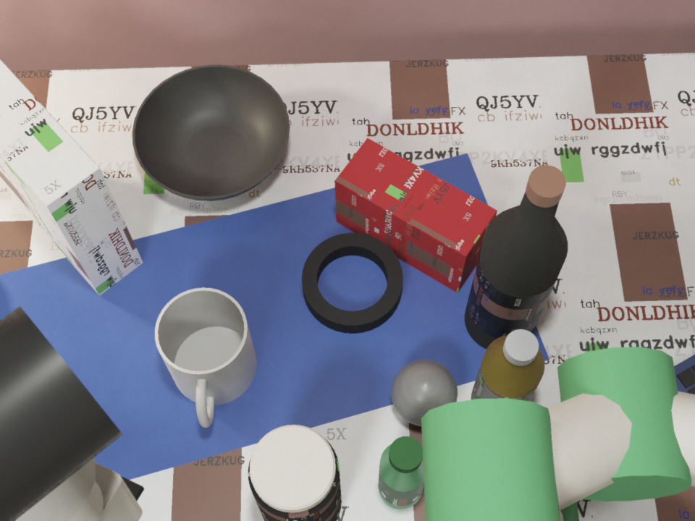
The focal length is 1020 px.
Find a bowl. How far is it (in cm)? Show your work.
Location: (211, 132)
Opposite edges: (132, 132), (289, 132)
Size in pixels = 289 - 132 = 157 px
Real size ~ 17.5 cm
Depth = focal length * real size / size in pixels = 1020 * 17.5 / 157 = 113.7 cm
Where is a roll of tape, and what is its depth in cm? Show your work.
Location: (349, 248)
Opposite edges: (302, 283), (402, 283)
Size in pixels = 402 - 302 = 100 px
Real size ~ 10.6 cm
Depth = focal length * real size / size in pixels = 1020 * 10.6 / 100 = 108.1 cm
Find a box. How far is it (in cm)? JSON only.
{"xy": [61, 188], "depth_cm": 92.4}
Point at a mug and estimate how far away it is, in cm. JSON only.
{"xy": [206, 344], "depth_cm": 107.7}
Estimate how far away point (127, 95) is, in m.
1.217
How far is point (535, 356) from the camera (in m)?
0.907
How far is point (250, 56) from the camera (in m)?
1.467
